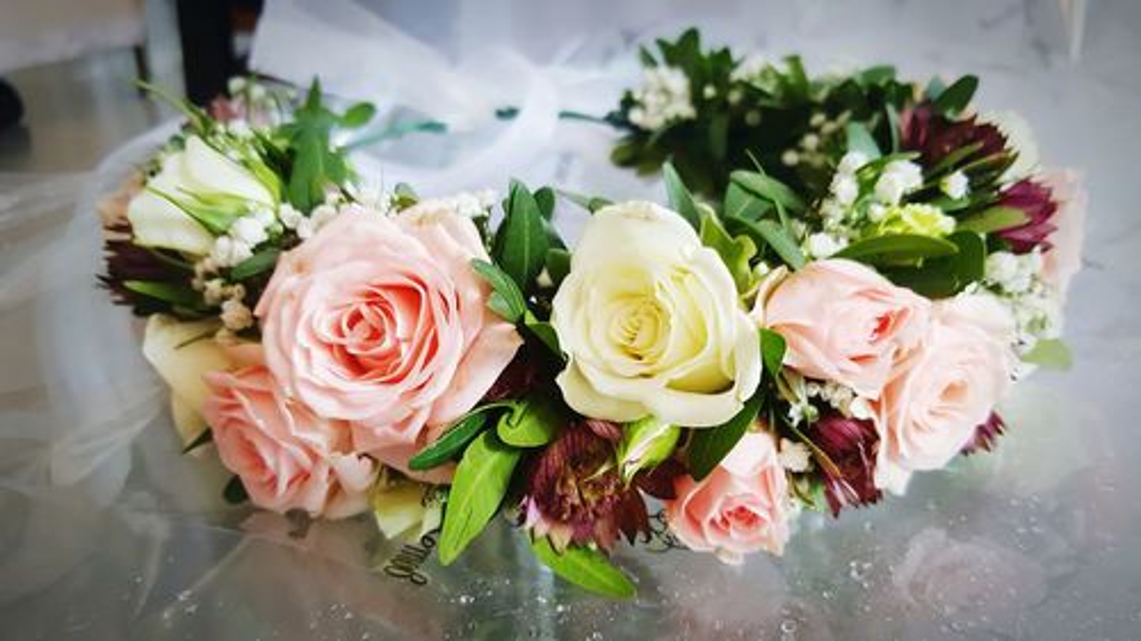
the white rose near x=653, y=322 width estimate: 5.0 centimetres
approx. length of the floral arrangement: 21.0 centimetres
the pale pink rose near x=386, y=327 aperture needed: 6.0 centimetres
